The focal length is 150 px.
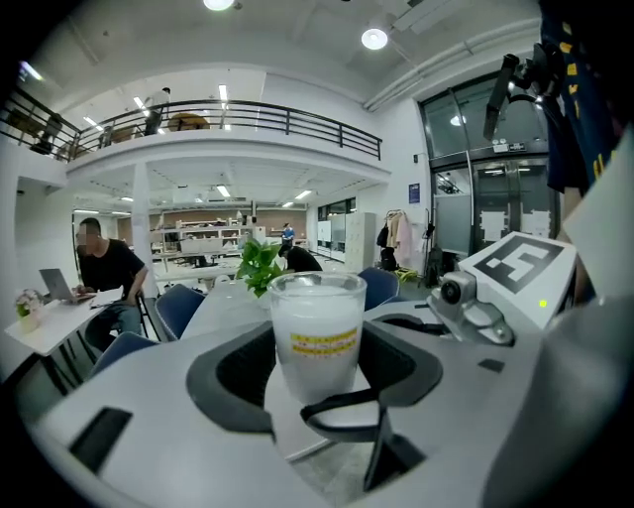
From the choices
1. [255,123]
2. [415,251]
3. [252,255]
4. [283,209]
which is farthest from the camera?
[283,209]

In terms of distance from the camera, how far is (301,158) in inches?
101.17

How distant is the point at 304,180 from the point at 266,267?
394.6 centimetres

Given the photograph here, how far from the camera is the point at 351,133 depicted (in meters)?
3.152

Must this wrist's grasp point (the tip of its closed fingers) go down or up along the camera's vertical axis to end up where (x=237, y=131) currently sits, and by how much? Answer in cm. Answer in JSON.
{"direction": "up", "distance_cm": 204.6}

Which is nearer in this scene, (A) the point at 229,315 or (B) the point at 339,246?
(A) the point at 229,315

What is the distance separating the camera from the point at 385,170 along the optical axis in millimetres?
3421

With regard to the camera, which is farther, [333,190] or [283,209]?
[283,209]

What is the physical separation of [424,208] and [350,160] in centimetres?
196.6

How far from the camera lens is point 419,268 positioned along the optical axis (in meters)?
2.921

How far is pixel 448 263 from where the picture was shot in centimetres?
267.1

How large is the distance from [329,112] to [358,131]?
87.6 centimetres

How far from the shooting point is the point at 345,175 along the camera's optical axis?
329.9cm

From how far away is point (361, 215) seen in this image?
4.086 m

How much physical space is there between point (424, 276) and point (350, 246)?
2.318 metres

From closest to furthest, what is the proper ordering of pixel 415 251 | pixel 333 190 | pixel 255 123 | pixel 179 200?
pixel 179 200 < pixel 255 123 < pixel 415 251 < pixel 333 190

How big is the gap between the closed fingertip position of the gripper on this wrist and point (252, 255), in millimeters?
508

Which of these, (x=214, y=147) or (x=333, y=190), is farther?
(x=333, y=190)

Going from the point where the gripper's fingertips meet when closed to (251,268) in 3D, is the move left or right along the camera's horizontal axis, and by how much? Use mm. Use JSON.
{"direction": "left", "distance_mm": 244}

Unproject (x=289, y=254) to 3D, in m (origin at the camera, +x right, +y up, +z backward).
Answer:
(-0.362, -0.057, -2.018)

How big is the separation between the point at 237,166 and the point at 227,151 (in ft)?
3.374

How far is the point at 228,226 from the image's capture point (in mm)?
2339

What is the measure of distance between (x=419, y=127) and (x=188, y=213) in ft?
26.708

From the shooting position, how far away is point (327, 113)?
2869mm

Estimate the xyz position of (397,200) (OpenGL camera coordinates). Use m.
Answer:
(2.069, 1.256, -3.427)

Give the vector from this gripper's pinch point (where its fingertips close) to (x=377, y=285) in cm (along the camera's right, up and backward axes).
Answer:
(38.3, -16.8, -78.5)

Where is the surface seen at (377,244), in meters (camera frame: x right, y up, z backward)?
(1.491, 0.139, -3.461)
